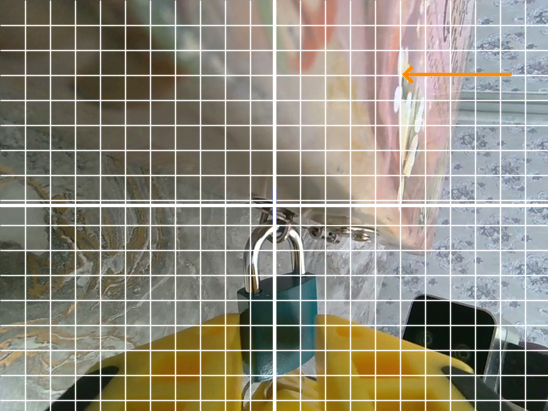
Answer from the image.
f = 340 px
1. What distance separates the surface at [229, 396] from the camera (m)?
Its depth is about 0.068 m.
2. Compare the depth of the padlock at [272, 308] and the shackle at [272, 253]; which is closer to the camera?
Should be the padlock.
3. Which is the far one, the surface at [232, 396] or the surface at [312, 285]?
The surface at [312, 285] is further.
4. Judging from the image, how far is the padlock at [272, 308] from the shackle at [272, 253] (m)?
Close to 0.126 m.
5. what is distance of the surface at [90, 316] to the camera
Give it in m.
Maybe 0.111 m.
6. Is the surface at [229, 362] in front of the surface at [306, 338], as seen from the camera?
Yes.
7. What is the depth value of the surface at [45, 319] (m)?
0.098 m, roughly.
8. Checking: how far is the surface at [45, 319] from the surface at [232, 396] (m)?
About 0.064 m.
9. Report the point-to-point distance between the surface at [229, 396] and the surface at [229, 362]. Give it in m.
roughly 0.007 m
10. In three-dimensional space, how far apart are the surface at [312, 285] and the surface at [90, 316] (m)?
It comes to 0.075 m.
